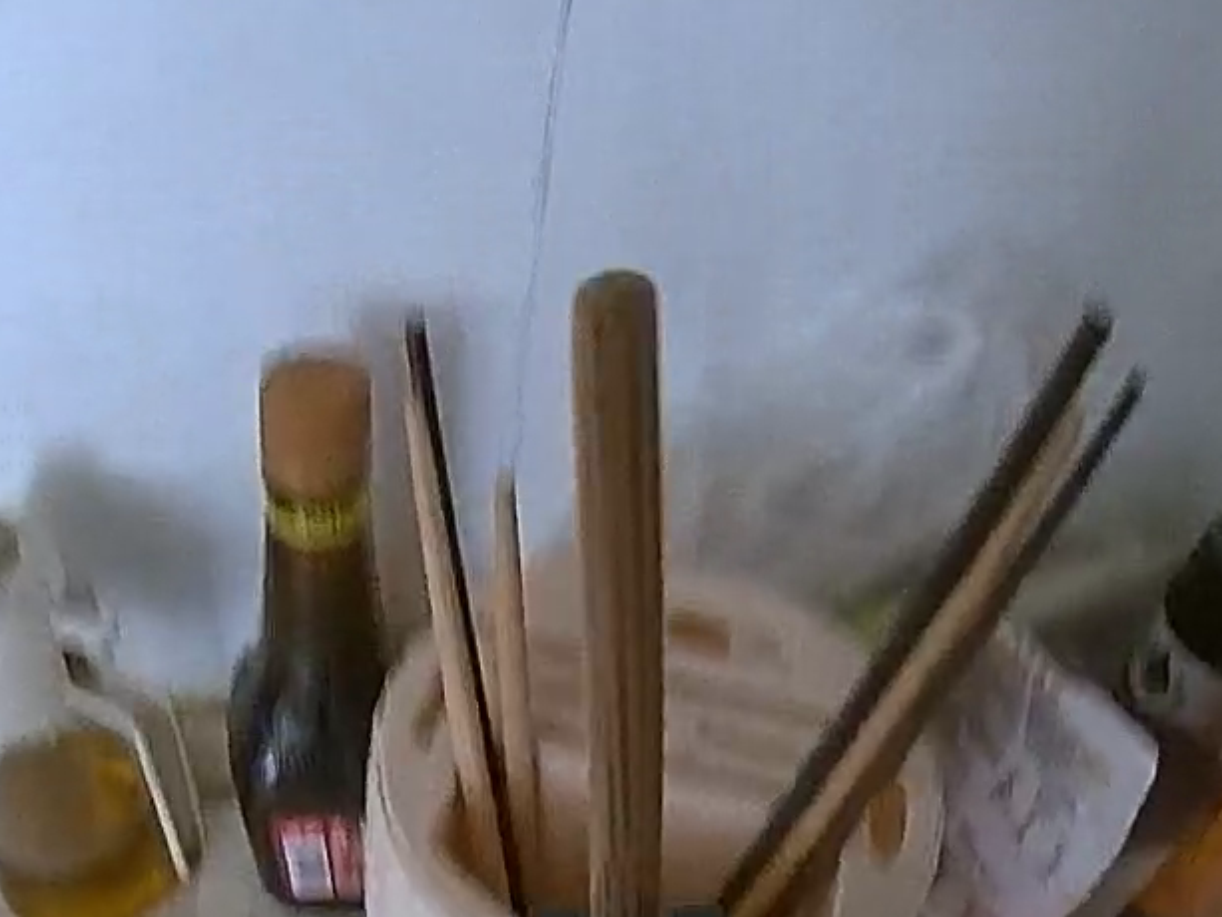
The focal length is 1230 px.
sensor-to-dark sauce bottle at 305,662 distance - 38.0 centimetres.
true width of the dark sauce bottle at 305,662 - 4.1 centimetres.
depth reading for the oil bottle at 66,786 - 38.7 centimetres.
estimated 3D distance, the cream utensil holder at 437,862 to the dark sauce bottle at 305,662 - 12.5 centimetres.
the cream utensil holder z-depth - 27.8 centimetres.
